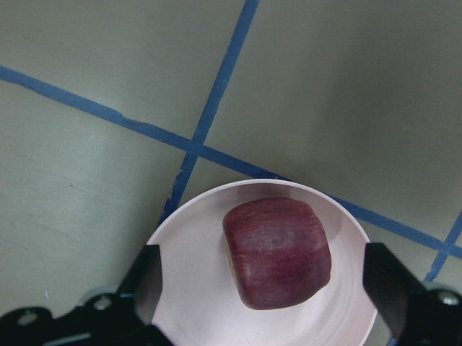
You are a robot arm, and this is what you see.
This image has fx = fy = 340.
Gripper-to-plate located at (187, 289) alignment offset, please. Roughly is fine. Answer: 5cm to the left, then 8cm down
Left or right: which way must the jaws travel to line up with the apple? Answer: right
I need the approach-axis distance from the fingertips to the apple. Roughly is fine. Answer: 5cm
